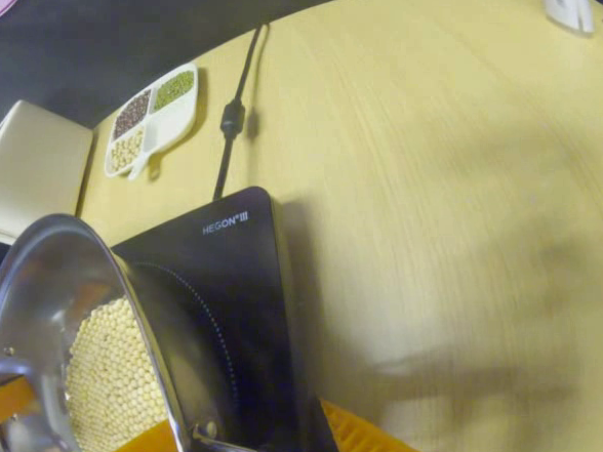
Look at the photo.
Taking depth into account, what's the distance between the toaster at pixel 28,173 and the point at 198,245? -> 32.9 cm
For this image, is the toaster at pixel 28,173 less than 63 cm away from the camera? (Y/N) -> Y
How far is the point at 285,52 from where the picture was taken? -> 32.0 cm
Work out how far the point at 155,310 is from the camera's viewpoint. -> 11.0 cm
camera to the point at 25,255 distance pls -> 19.0 cm
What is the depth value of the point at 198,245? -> 20.6 cm
